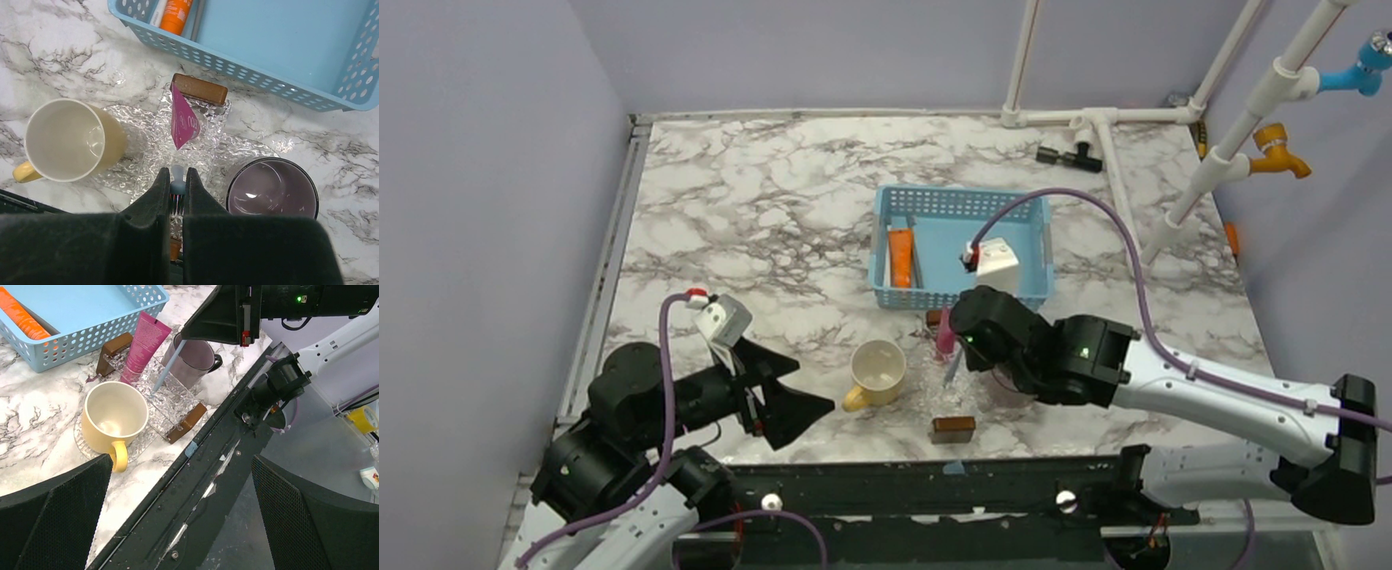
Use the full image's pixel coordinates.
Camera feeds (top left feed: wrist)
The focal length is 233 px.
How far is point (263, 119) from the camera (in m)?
0.313
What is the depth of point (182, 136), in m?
0.172
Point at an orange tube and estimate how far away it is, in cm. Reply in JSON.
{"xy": [176, 12], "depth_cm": 28.9}
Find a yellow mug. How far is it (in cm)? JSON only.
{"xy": [67, 139], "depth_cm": 27.4}
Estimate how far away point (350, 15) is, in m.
0.305
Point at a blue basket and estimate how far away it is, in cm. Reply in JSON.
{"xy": [284, 36], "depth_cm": 30.9}
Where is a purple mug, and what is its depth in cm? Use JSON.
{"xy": [272, 190], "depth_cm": 30.6}
